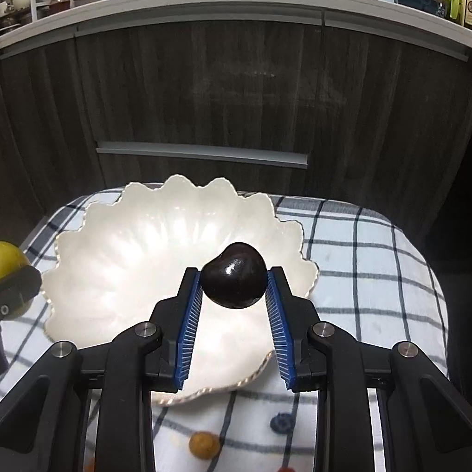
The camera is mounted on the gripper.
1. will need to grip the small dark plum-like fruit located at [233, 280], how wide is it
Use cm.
2.8 cm.
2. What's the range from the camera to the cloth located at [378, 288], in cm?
30.7 cm.
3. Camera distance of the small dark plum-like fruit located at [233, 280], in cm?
11.2 cm.
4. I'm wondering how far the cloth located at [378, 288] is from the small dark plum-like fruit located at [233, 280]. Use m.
0.274 m.
